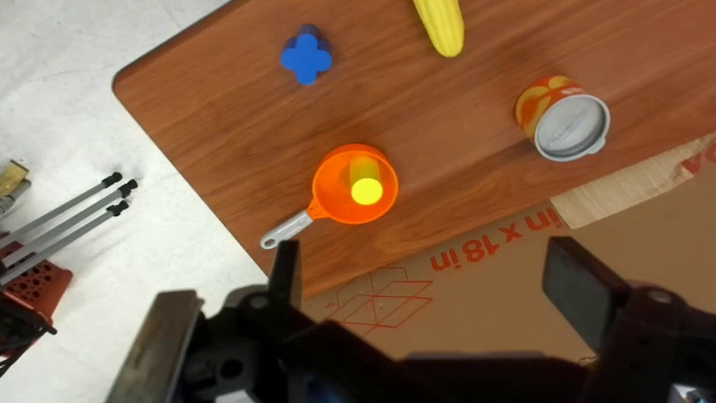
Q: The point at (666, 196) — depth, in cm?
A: about 53.8 centimeters
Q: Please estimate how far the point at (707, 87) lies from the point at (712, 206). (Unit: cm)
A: about 12.9 centimeters
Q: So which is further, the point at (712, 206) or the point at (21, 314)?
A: the point at (21, 314)
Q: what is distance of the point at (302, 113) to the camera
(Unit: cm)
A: about 45.6 centimeters
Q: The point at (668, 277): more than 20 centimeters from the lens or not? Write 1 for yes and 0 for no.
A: 1
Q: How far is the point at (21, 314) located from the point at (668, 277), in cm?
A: about 155.2 centimeters
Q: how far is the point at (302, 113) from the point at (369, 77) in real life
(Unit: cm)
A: about 7.5 centimeters
